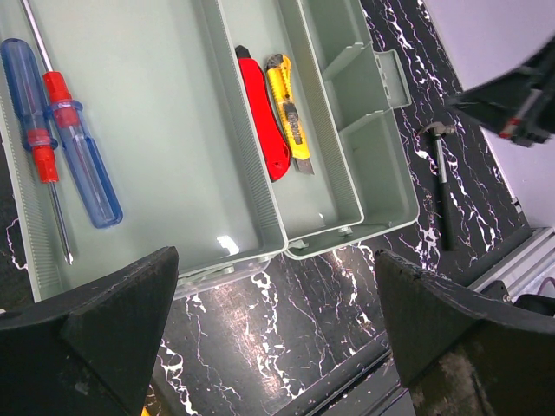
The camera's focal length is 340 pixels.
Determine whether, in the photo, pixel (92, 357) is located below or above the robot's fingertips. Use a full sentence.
In the photo, pixel (92, 357) is below the robot's fingertips.

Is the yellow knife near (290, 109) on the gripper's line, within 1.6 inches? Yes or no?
No.

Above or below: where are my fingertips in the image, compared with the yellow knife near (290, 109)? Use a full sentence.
The fingertips appear below the yellow knife near (290, 109) in the image.

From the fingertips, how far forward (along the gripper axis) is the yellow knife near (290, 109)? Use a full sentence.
The along-axis distance from the fingertips to the yellow knife near (290, 109) works out to 10.2 inches.

